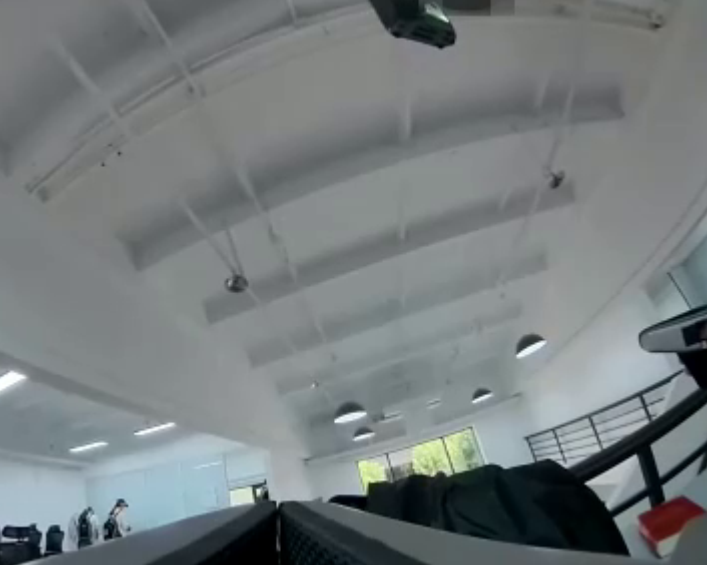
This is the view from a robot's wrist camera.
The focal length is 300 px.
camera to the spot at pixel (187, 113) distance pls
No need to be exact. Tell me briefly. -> The depth of the spot at pixel (187, 113) is 67 inches.
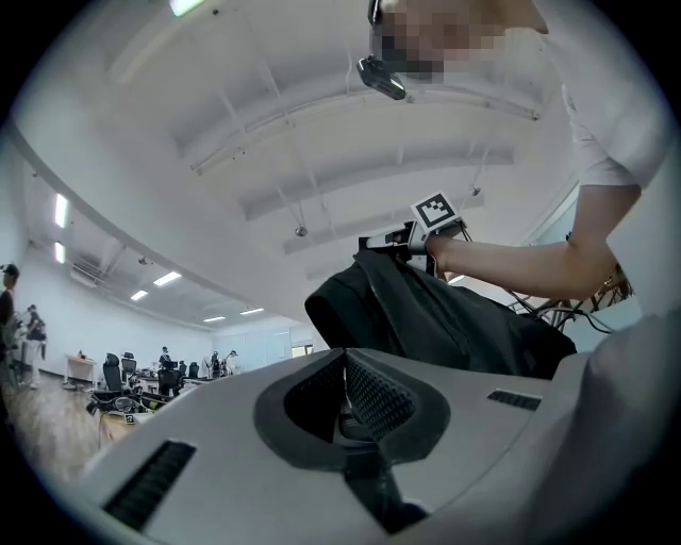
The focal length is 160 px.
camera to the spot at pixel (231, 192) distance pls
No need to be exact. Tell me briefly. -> The depth of the spot at pixel (231, 192) is 83 inches.
